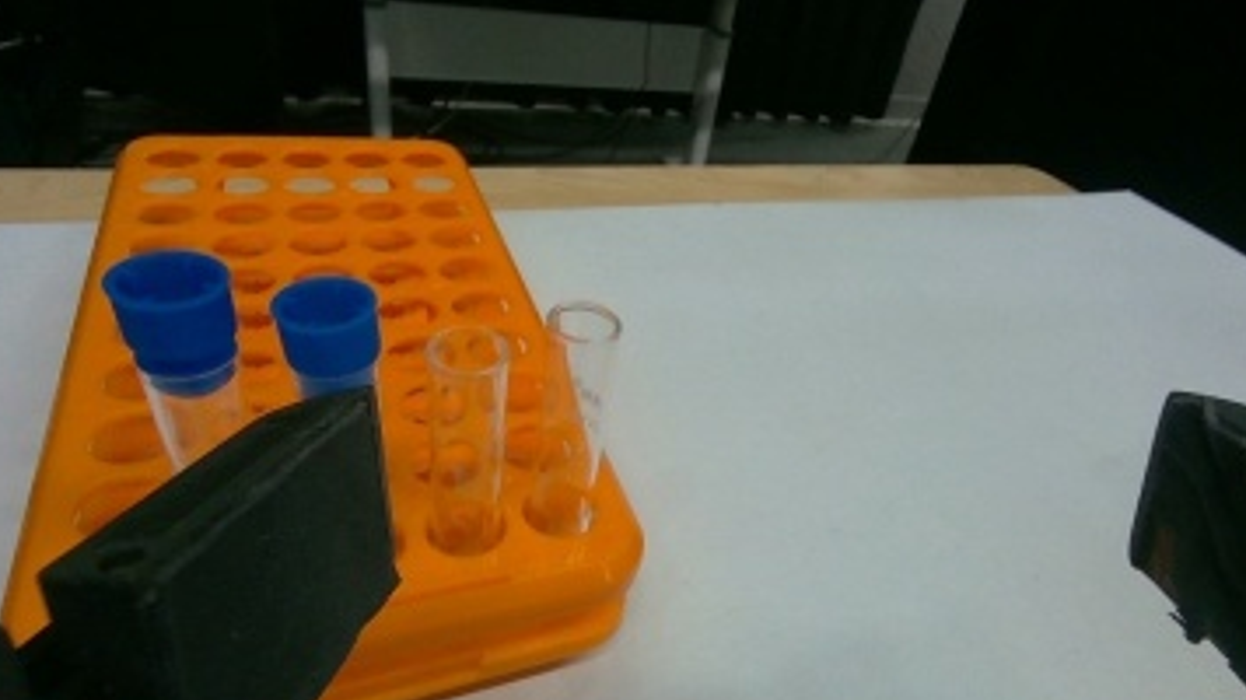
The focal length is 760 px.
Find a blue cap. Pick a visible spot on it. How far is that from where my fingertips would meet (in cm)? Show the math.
Where the fingertips would meet: pixel (754, 440), depth ≈ 11.4 cm
Blue cap: pixel (166, 288), depth ≈ 11.9 cm
Forward = object depth − fingertip depth = 11.9 − 11.4 = 0.5 cm
Right of the fingertips ≈ -9.2 cm
Down from the fingertips ≈ -2.3 cm
Straight-line distance = √(forward² + right² + down²) = √(0.5² + (-9.2)² + (-2.3)²) = 9.5 cm
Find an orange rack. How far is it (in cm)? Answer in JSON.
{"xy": [306, 204], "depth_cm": 27.6}
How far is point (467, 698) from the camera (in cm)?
19.2
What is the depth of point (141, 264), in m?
0.117
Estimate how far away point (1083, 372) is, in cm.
38.4
